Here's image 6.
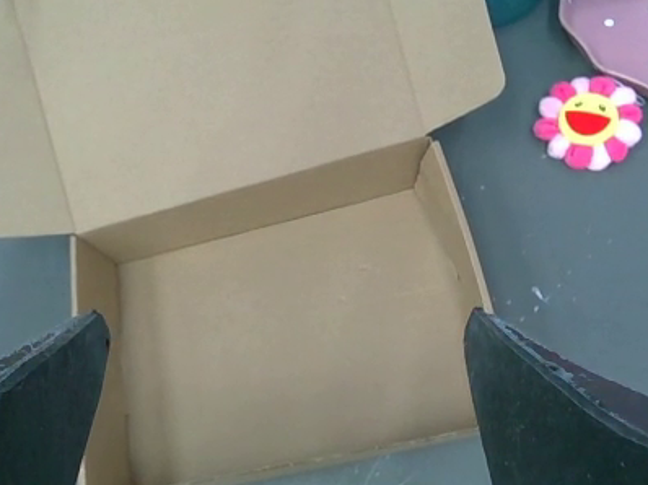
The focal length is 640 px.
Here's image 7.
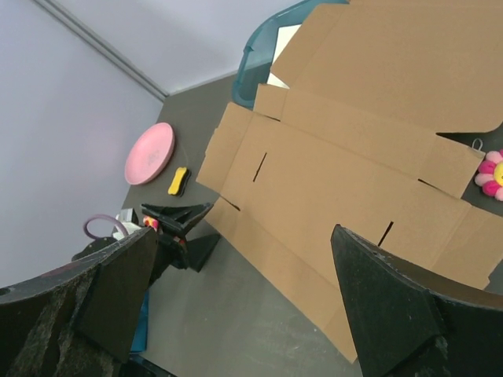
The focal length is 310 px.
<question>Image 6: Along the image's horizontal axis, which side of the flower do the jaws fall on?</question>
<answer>Left</answer>
